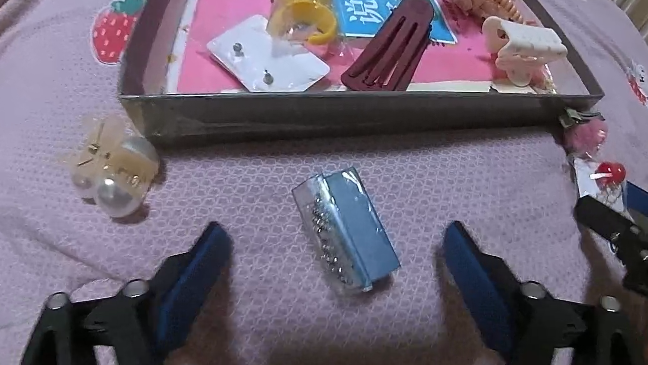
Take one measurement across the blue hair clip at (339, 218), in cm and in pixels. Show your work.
Actual size ≈ 4.4 cm
Edges: (318, 174), (373, 288)
Apparent size = √((373 - 318)² + (288 - 174)²) = 127 px
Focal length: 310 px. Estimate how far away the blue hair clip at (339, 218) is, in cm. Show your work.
Distance from the camera = focal length · actual size / apparent size = 310 · 4.4 / 127 = 10.7 cm
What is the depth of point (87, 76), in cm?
14.3
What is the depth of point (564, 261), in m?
0.13
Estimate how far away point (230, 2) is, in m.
0.19
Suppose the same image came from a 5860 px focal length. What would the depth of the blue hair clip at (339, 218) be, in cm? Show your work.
Distance from the camera = focal length · actual size / apparent size = 5860 · 4.4 / 127 = 203.0 cm
